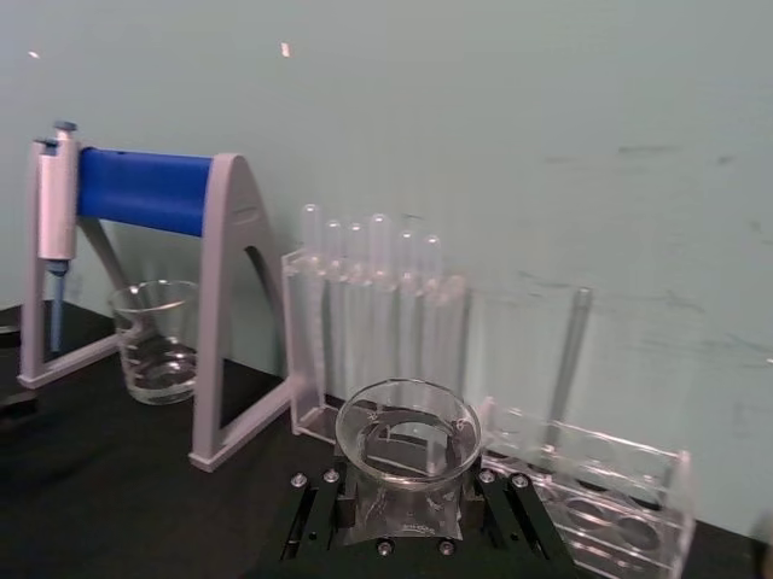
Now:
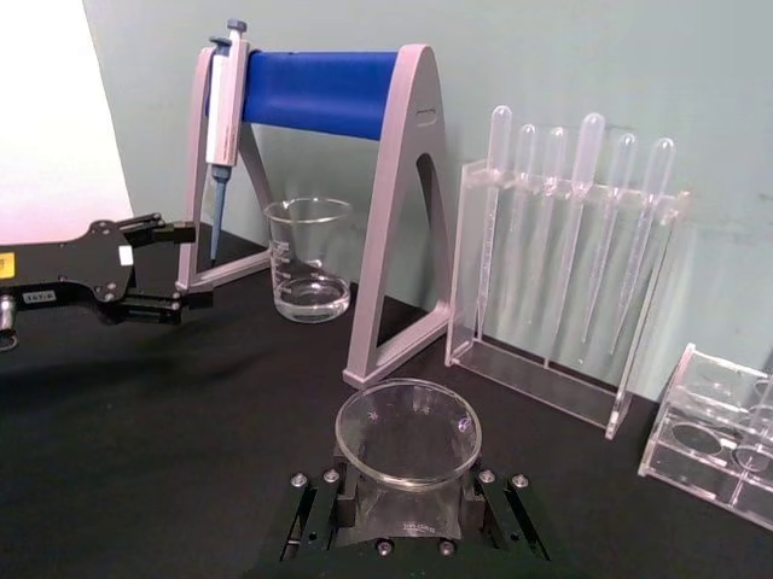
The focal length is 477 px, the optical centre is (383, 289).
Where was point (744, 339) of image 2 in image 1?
[530, 388]
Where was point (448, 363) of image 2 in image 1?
[297, 432]
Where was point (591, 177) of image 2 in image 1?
[385, 265]
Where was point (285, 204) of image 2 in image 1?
[133, 289]
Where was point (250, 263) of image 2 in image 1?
[102, 347]
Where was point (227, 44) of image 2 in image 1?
[54, 144]
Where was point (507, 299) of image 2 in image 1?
[349, 365]
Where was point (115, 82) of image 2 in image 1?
out of view
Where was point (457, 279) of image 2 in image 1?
[292, 355]
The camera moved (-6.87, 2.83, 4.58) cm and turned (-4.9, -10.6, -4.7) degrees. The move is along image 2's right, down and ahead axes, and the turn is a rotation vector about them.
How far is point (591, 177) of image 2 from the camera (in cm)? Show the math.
Match in image 1: (385, 265)
Lens distortion: small
Corrected for the turn = (385, 265) rotated by (4.9, 10.6, 4.7) degrees = (478, 227)
Shift in x = 478 - 591 = -113 px
Pixels from centre = 478 - 383 = 95 px
Depth = (focal length * move right - pixels from centre * move ahead) / shift = (477 * (-6.87) - 95 * 4.58) / (-113) = (-3276.99 - 435.1) / (-113) = -3712.09 / (-113) = 32.9 cm
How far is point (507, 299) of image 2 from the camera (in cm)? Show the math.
Match in image 1: (349, 365)
Lens distortion: small
Corrected for the turn = (349, 365) rotated by (4.9, 10.6, 4.7) degrees = (433, 324)
Shift in x = 433 - 507 = -74 px
Pixels from centre = 433 - 383 = 50 px
Depth = (focal length * move right - pixels from centre * move ahead) / shift = (477 * (-6.87) - 50 * 4.58) / (-74) = (-3276.99 - 229) / (-74) = -3505.99 / (-74) = 47.4 cm
